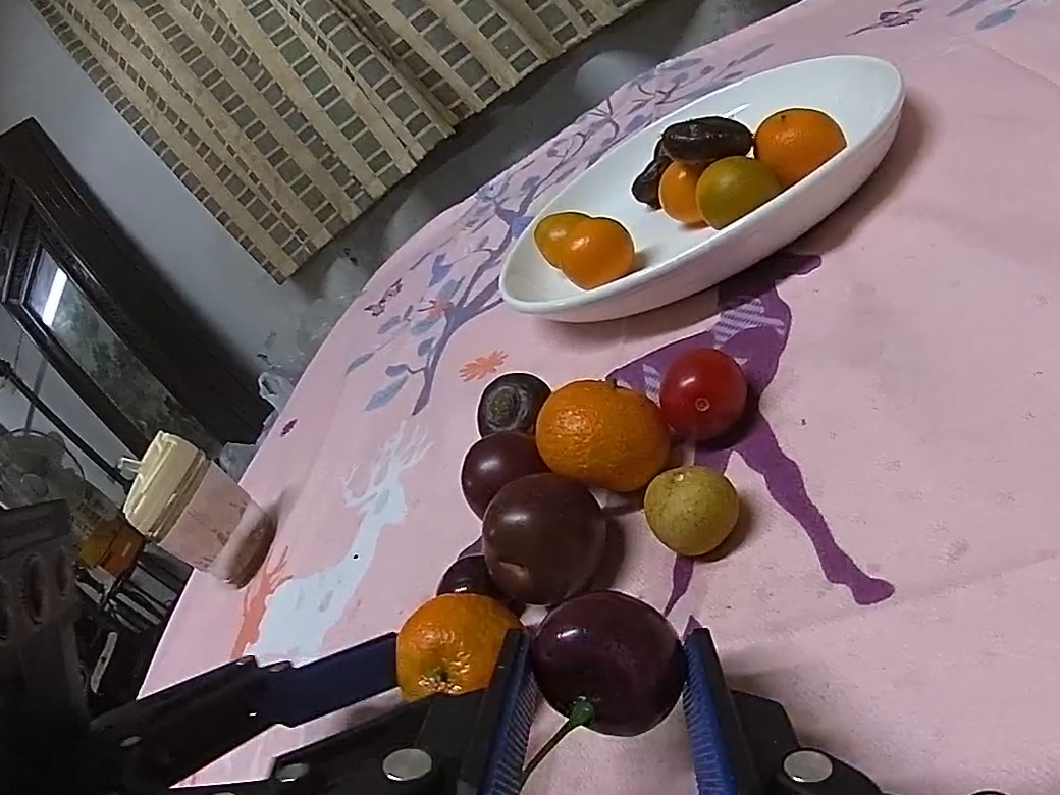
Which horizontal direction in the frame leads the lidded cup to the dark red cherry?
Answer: Right.
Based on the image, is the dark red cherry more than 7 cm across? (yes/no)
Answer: No.
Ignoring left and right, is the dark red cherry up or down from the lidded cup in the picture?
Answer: Down.
